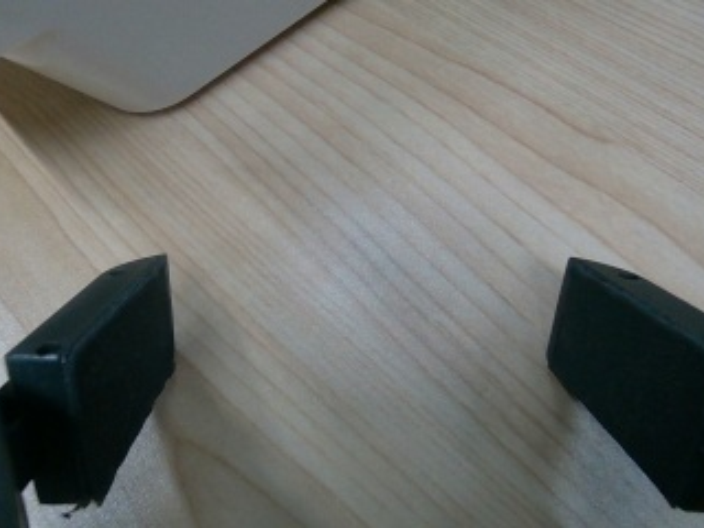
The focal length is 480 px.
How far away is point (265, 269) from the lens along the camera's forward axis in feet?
0.357

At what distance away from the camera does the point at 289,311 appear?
0.105 m

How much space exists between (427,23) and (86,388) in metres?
0.144

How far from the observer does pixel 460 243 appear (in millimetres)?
116

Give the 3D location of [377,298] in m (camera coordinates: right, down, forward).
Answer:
(0.005, 0.008, 0.107)

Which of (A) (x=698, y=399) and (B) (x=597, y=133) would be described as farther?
(B) (x=597, y=133)

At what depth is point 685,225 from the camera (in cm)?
12.3

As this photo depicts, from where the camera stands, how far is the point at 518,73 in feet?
0.474

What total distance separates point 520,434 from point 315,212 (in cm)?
6.6

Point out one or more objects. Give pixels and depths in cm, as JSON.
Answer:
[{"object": "box", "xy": [133, 51], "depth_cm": 10.7}]

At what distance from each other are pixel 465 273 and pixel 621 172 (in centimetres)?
5.4

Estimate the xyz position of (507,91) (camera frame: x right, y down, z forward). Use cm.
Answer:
(4.4, -5.0, 14.1)

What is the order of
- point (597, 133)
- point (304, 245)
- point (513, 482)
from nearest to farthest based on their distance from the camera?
point (513, 482) < point (304, 245) < point (597, 133)

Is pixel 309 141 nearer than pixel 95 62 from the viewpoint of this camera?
No

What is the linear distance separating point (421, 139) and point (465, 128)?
0.52 inches

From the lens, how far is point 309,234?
0.374 feet

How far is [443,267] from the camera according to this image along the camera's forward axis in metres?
0.112

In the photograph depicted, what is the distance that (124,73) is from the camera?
0.361 feet
